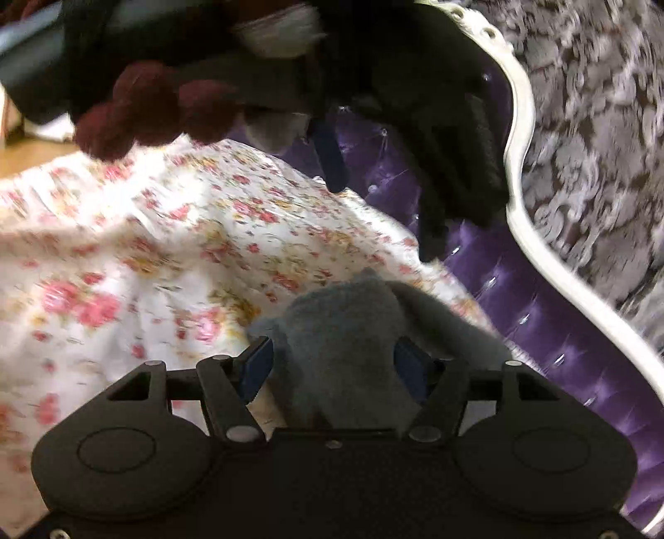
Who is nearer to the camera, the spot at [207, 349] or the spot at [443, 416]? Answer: spot at [443, 416]
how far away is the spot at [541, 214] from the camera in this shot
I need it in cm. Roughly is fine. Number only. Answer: 49
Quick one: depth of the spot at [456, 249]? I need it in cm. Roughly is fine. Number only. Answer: 54
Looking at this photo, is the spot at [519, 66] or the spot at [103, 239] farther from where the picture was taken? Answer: spot at [519, 66]
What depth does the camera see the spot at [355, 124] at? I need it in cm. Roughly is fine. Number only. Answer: 57
